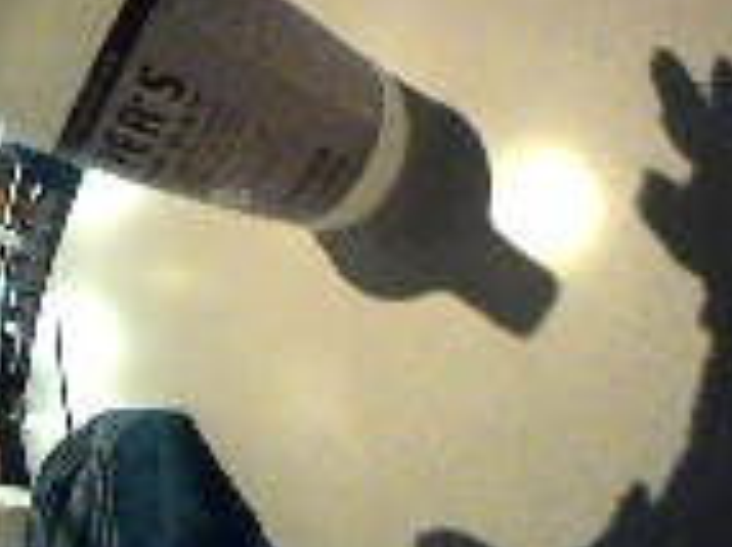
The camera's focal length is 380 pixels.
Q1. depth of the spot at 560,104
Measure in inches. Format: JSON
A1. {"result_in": 4.4}

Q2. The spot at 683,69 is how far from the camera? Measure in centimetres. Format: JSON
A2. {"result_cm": 8.5}

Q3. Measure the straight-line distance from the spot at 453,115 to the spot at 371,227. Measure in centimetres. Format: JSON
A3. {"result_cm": 5.8}

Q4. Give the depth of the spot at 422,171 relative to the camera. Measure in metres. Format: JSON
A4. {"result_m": 0.149}

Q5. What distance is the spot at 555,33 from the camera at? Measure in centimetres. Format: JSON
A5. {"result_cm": 11.3}

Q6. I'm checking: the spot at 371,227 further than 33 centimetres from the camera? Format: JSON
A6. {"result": false}

